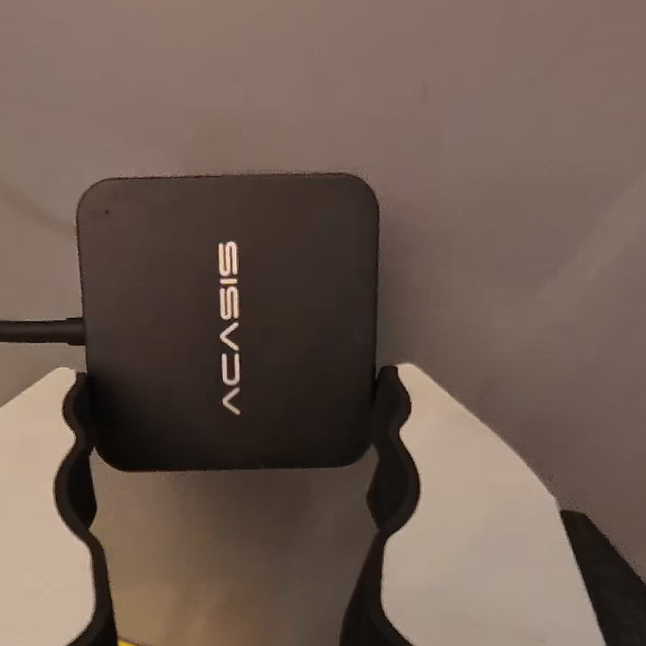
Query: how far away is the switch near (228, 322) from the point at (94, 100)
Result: 71 millimetres.
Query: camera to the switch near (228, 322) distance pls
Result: 128 millimetres.
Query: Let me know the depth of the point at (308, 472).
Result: 189 millimetres.
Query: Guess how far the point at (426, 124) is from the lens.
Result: 159 millimetres.
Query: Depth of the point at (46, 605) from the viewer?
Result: 66 millimetres.
